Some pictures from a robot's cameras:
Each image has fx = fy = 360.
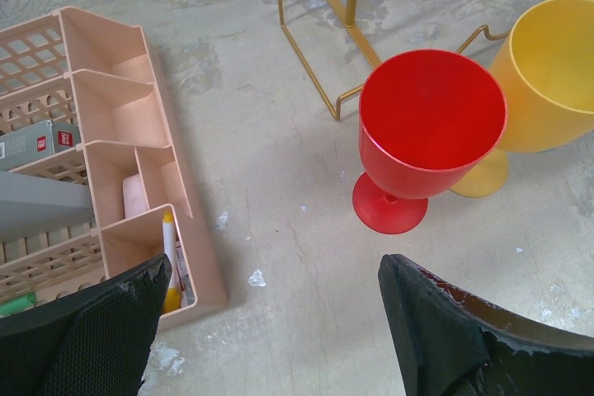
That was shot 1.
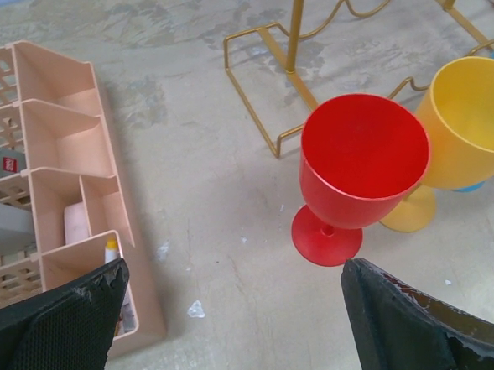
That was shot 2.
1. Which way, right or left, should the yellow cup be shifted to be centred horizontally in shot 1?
left
